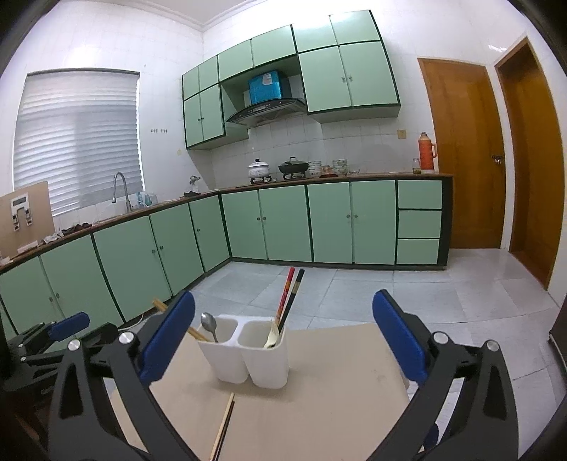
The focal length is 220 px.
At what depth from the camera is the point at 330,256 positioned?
1848 mm

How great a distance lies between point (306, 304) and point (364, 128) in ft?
5.549

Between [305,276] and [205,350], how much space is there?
154.1 centimetres

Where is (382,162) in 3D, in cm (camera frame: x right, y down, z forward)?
(94.8, -67.9, 189.1)

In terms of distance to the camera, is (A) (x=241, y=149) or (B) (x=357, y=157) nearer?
(B) (x=357, y=157)

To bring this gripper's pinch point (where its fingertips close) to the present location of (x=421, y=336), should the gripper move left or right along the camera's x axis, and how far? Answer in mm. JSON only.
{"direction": "right", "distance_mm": 55}

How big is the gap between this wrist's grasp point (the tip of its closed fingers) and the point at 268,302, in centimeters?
144.5

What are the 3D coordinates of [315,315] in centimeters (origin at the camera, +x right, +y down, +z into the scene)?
(18.9, 51.8, 128.8)

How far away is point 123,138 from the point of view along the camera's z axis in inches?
60.76

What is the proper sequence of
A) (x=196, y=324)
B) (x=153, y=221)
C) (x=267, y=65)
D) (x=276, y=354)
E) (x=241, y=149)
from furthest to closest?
(x=241, y=149)
(x=267, y=65)
(x=153, y=221)
(x=196, y=324)
(x=276, y=354)

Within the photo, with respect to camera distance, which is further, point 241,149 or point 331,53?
point 241,149

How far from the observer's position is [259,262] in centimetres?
221.6

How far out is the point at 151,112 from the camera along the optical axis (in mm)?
1783

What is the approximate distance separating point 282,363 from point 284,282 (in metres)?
1.448

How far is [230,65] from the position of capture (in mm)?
1733

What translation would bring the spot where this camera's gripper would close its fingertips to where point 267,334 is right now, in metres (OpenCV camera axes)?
(-0.033, 0.142, 0.220)

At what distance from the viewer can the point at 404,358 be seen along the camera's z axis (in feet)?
0.233

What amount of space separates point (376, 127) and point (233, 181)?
179.8 centimetres

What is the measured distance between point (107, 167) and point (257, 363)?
6.931ft

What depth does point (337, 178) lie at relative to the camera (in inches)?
63.86

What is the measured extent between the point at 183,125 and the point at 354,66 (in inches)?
79.42

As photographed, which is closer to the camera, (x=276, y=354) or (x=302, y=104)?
(x=276, y=354)

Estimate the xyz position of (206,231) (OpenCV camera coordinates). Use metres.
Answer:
(-0.753, -0.010, 1.979)

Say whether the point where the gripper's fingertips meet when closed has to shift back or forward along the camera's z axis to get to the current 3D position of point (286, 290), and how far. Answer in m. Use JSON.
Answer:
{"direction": "forward", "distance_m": 0.214}

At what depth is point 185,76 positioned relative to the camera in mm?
1996

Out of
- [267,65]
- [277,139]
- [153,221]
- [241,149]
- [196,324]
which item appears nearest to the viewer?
[196,324]

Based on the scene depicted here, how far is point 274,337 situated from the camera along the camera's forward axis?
13.11 inches
